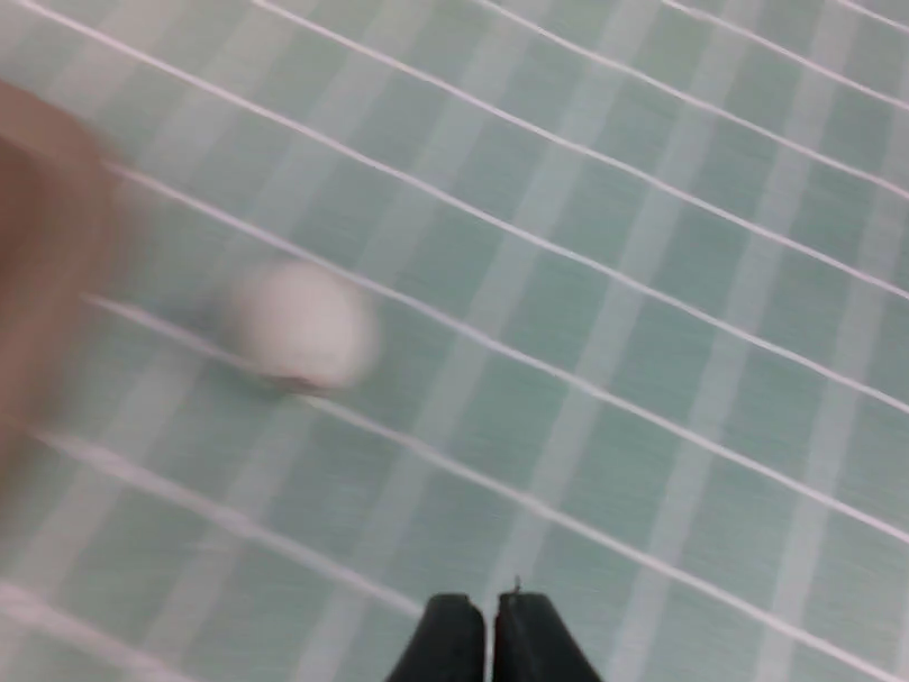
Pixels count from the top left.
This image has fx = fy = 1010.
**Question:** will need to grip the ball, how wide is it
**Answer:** 52 mm

